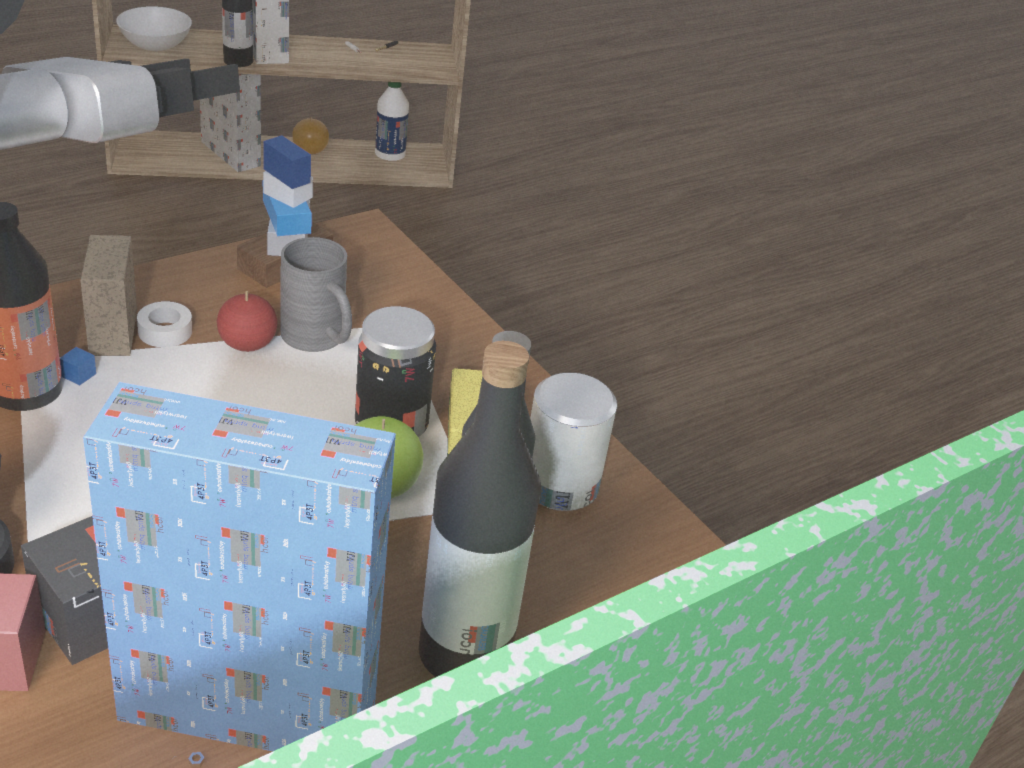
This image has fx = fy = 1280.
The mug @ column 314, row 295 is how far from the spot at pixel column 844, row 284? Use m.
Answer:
1.7
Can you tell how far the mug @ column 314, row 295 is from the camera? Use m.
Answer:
1.3
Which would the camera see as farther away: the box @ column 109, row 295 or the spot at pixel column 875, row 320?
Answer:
spot at pixel column 875, row 320
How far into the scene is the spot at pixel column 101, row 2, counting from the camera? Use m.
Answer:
2.5
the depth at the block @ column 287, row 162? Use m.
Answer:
1.3
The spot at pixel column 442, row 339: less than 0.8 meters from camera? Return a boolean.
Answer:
false
